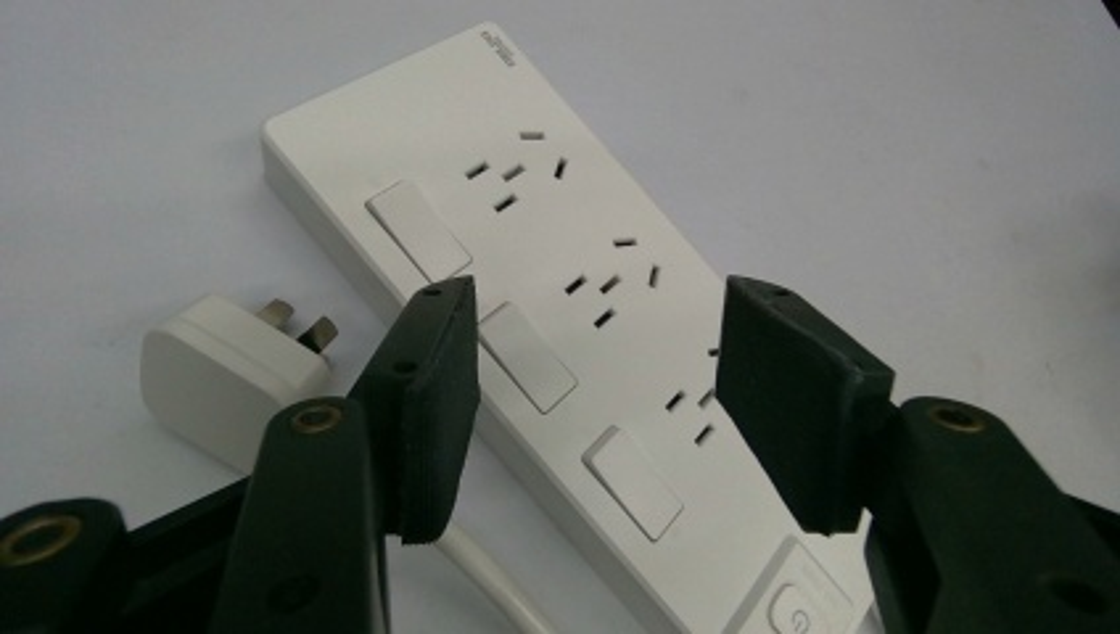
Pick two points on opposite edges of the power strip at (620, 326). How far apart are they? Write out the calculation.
Actual span: about 8.7 cm
Endpoints: (484, 440), (701, 259)
Apparent span = sqrt((701 - 484)^2 + (440 - 259)^2) = 283 px
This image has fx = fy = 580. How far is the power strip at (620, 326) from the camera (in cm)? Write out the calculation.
Depth = focal length * actual span / apparent span = 580 * 8.7 / 283 = 17.8 cm
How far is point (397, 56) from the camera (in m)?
0.197
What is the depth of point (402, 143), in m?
0.162
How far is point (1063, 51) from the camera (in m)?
0.380
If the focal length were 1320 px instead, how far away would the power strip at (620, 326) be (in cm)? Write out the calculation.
Depth = focal length * actual span / apparent span = 1320 * 8.7 / 283 = 40.6 cm
